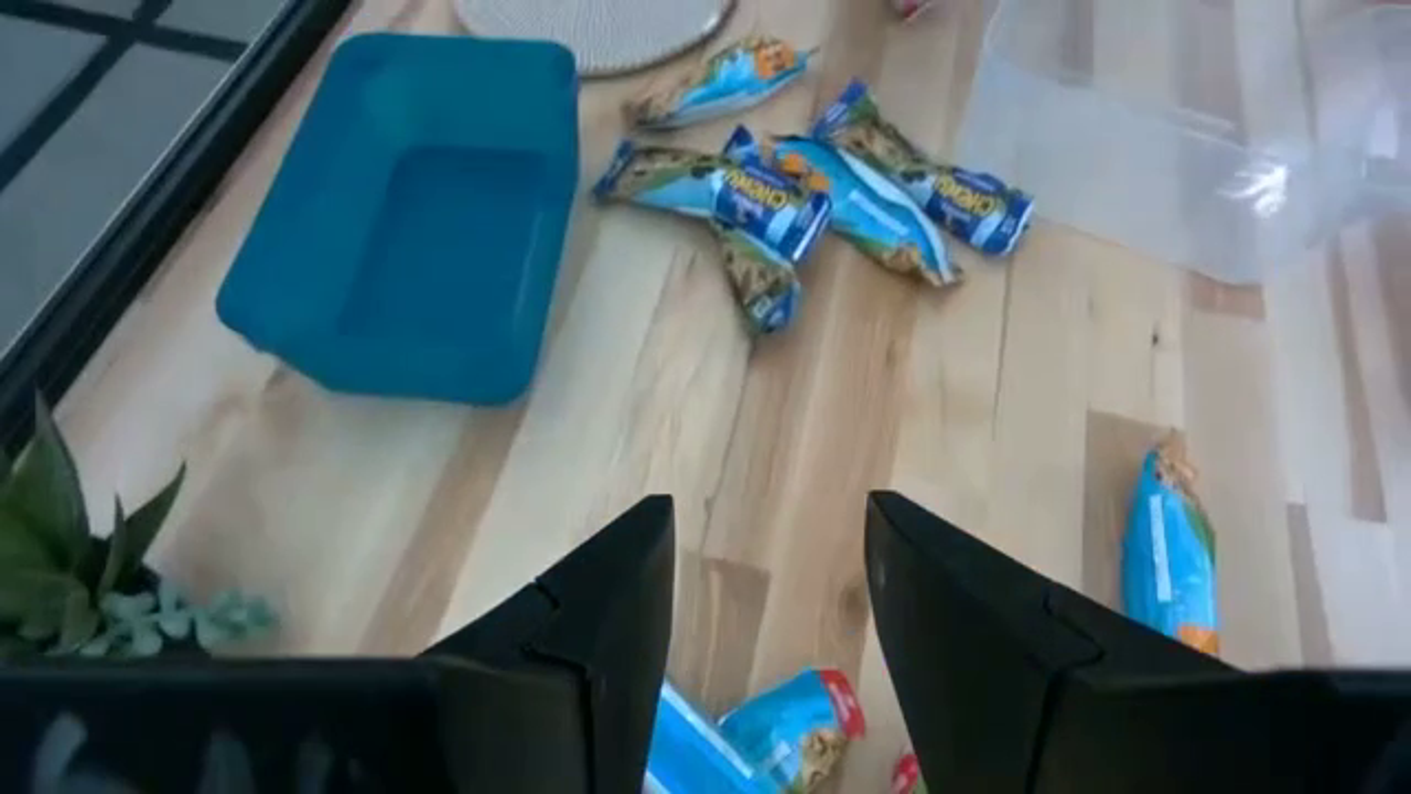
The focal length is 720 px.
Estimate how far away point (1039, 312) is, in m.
0.371
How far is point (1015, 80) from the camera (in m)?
0.419
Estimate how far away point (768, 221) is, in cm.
35.6
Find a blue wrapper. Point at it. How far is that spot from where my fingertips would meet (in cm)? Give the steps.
Where the fingertips would meet: pixel (777, 529), depth ≈ 11.0 cm
Blue wrapper: pixel (982, 210), depth ≈ 37.8 cm
Forward = object depth − fingertip depth = 37.8 − 11.0 = 26.8 cm
Right of the fingertips ≈ 13.4 cm
Down from the fingertips ≈ -12.2 cm
Distance = √(forward² + right² + down²) = √(26.8² + 13.4² + (-12.2)²) = 32.4 cm
